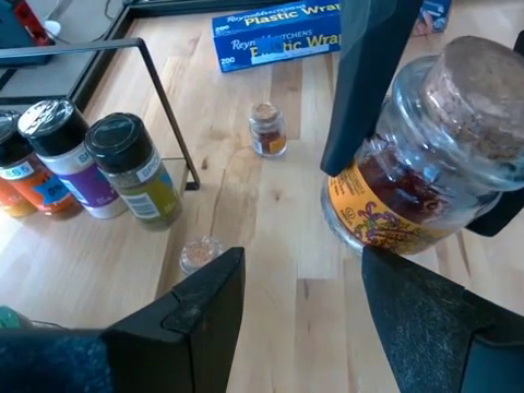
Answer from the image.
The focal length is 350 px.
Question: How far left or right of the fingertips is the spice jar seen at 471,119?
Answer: It comes to 3.0 cm to the right.

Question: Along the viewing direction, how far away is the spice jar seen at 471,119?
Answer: The spice jar seen at 471,119 sits about 6.9 cm away.

